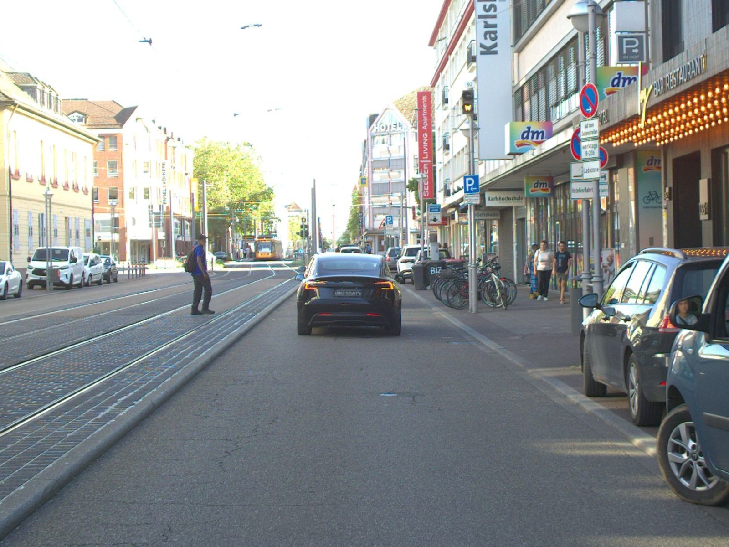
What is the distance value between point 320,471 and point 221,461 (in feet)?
2.90

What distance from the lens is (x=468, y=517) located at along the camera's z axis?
8994 millimetres

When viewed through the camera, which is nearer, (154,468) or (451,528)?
(451,528)

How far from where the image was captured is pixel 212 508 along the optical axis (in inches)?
363

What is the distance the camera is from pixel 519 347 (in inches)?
945

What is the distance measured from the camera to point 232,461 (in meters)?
11.1

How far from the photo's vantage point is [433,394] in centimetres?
1647

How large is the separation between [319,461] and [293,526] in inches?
104

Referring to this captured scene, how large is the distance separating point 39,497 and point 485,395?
25.8ft

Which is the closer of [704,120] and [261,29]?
[704,120]

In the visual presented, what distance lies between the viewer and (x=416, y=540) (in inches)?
324

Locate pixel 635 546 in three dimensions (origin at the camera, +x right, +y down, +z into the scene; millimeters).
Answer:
(1399, 1402, 8072)

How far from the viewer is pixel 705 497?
925 cm

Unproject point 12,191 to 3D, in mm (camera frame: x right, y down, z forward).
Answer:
(-17344, -4020, 76863)

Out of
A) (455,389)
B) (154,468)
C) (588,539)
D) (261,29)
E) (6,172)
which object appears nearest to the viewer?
(588,539)

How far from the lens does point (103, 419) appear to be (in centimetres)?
1338

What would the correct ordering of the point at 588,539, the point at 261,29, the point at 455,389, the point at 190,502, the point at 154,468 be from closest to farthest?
the point at 588,539 < the point at 190,502 < the point at 154,468 < the point at 455,389 < the point at 261,29

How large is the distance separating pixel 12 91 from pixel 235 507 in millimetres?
70397

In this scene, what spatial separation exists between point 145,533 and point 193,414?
5.98 meters

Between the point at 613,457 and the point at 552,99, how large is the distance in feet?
129

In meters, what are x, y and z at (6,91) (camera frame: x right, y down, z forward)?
(-17.60, -8.88, 76.67)

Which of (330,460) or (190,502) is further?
(330,460)

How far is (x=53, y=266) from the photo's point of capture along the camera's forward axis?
230 feet
